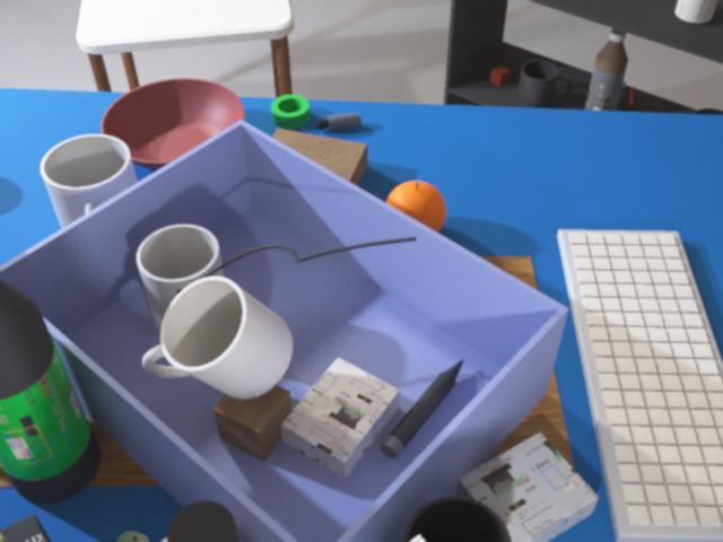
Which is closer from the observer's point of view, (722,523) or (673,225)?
(722,523)

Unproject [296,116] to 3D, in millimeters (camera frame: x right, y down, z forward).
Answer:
(-82, -195, 1054)

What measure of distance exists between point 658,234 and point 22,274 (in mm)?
646

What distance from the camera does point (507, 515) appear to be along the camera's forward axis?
2.170 feet

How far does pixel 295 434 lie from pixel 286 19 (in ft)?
3.926

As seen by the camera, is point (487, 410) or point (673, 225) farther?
point (673, 225)

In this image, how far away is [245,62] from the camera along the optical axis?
8.002ft

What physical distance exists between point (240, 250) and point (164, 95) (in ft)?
0.937

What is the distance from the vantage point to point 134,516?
696mm

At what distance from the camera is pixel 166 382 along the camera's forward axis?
78.6 centimetres

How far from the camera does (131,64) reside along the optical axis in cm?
213.1

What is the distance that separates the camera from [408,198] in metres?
0.882

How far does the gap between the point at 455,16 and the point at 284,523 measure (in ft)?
4.288

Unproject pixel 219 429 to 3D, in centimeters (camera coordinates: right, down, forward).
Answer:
(-12.4, 13.9, 72.8)

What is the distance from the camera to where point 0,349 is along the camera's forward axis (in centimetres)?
57.0

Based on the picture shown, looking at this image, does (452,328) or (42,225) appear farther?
(42,225)

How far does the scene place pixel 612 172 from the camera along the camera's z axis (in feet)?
3.285
